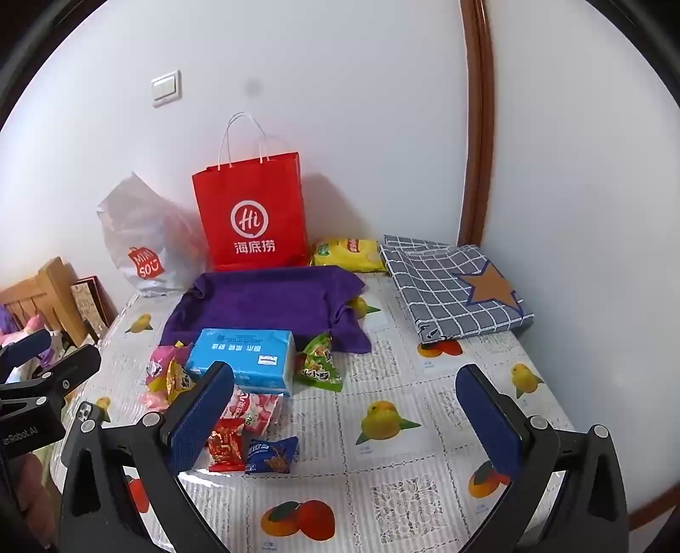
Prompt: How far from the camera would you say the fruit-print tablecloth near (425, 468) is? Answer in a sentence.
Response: The distance from the camera to the fruit-print tablecloth near (425, 468) is 25 centimetres.

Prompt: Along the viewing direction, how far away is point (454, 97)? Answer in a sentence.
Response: From the lens, point (454, 97) is about 50 centimetres away.

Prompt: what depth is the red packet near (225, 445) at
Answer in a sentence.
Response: The distance from the camera to the red packet near (225, 445) is 24 centimetres.

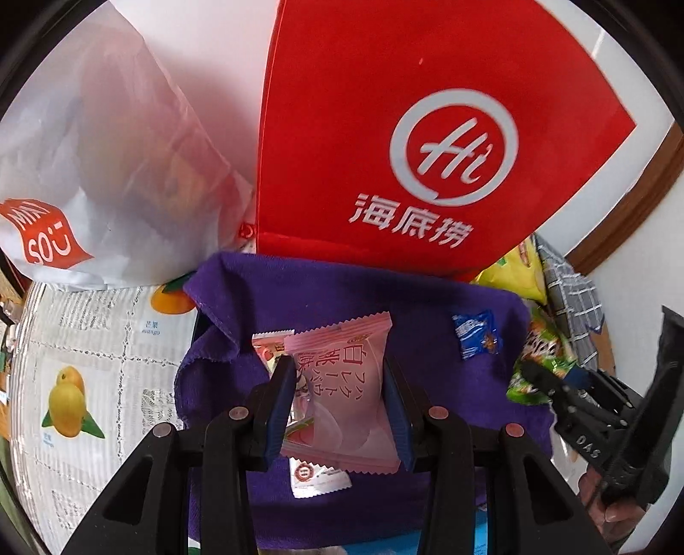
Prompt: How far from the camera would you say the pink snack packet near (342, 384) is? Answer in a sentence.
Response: The distance from the camera to the pink snack packet near (342, 384) is 11 centimetres.

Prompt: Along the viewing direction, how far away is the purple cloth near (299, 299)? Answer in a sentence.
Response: From the lens, the purple cloth near (299, 299) is about 22 centimetres away.

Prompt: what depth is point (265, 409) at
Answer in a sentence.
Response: The distance from the camera to point (265, 409) is 8 centimetres.

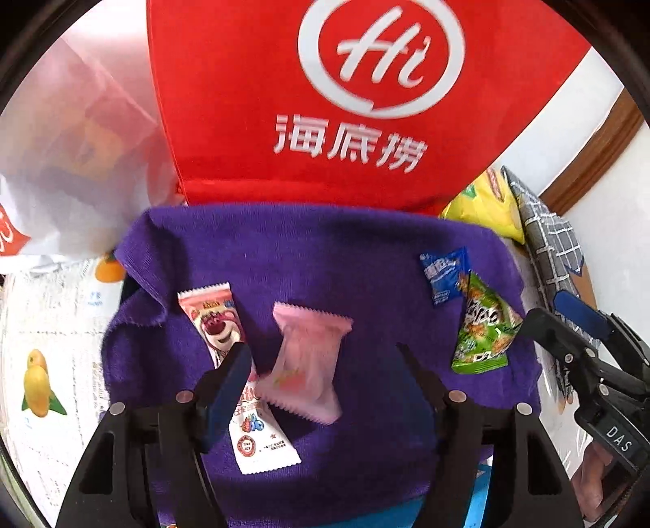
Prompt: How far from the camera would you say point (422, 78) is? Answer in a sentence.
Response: The distance from the camera to point (422, 78) is 9 centimetres.

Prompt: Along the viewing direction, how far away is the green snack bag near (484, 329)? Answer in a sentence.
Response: From the lens, the green snack bag near (484, 329) is about 16 centimetres away.

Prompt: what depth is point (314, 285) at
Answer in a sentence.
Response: The distance from the camera to point (314, 285) is 18 centimetres.

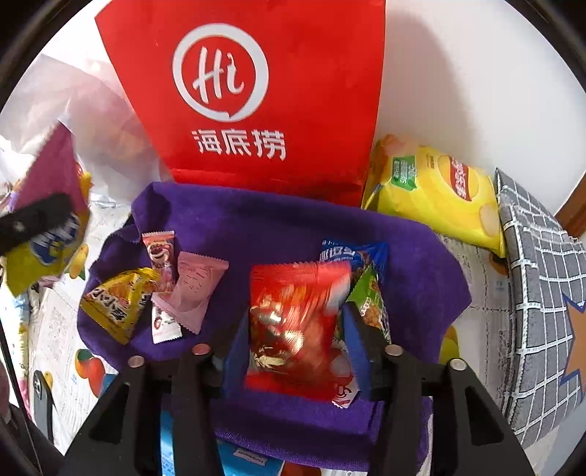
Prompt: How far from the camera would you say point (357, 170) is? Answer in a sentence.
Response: The distance from the camera to point (357, 170) is 16 centimetres.

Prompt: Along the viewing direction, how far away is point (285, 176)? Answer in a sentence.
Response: From the lens, point (285, 176) is about 19 centimetres away.

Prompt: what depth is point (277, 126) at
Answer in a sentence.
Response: The distance from the camera to point (277, 126) is 15 centimetres.

